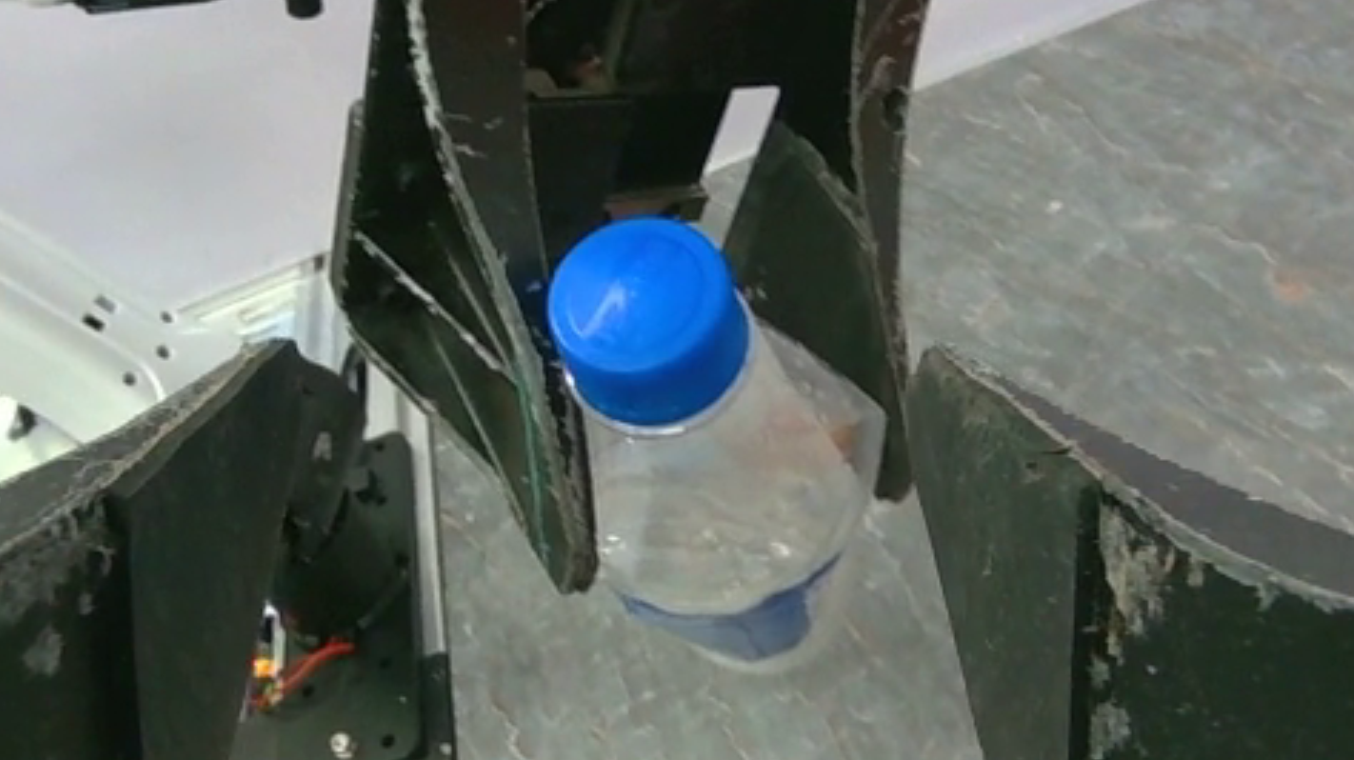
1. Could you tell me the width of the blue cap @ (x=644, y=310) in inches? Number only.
1.1
